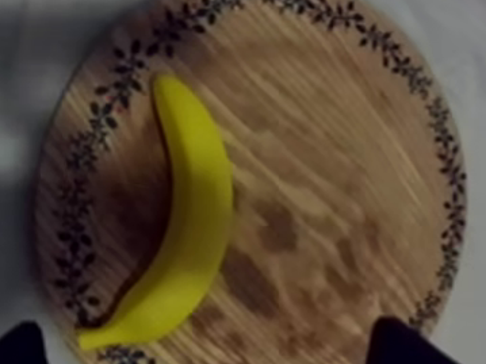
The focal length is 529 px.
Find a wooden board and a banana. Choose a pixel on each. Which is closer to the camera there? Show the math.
Wooden board: at (341, 169), depth ≈ 33.1 cm
Banana: at (192, 223), depth ≈ 25.8 cm
Compare the depths: 25.8 < 33.1
Closer to the camera: banana
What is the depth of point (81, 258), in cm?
26.3
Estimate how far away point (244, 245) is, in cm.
30.8
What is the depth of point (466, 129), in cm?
37.7
